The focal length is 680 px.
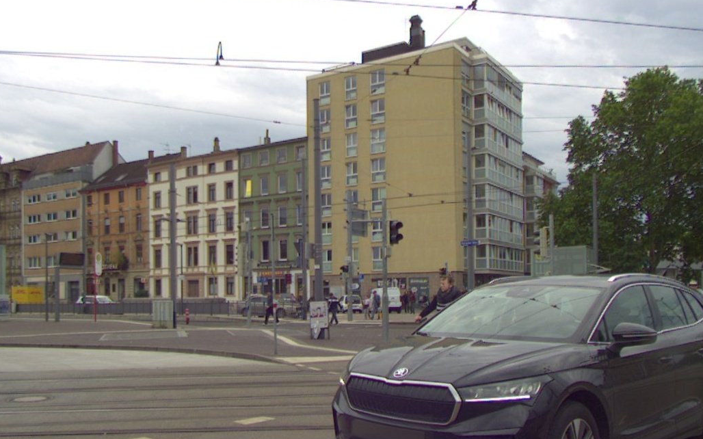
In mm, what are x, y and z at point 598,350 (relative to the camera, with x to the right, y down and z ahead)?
(1713, 894, 4934)

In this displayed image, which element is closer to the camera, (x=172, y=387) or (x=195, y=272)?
(x=172, y=387)

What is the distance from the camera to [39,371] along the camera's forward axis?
1217cm

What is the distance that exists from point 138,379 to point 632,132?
59297 millimetres

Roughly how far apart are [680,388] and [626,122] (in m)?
60.4

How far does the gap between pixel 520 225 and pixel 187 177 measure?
36.8 meters

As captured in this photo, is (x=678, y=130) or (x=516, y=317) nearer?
(x=516, y=317)

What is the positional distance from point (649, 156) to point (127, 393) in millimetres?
58193

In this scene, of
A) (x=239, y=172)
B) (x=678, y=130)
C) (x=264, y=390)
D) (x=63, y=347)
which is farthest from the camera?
(x=239, y=172)

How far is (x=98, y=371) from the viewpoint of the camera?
12194 mm

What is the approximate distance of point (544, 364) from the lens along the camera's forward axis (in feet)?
14.6

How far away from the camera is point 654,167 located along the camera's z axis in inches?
2336

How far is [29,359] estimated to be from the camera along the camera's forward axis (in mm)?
14624

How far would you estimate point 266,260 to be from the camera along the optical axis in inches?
2808

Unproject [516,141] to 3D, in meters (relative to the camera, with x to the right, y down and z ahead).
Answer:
(17.09, -7.70, 75.31)

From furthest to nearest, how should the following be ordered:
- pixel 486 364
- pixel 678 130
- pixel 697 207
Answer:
pixel 697 207 > pixel 678 130 > pixel 486 364

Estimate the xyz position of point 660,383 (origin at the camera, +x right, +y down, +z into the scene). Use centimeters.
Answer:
(231, 120, 534)

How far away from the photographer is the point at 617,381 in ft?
16.5

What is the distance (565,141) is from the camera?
68.5 meters

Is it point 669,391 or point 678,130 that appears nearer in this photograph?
point 669,391

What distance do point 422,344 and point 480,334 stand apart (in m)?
0.44

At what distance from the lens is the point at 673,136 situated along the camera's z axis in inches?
2270

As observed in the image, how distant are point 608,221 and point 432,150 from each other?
1567 cm
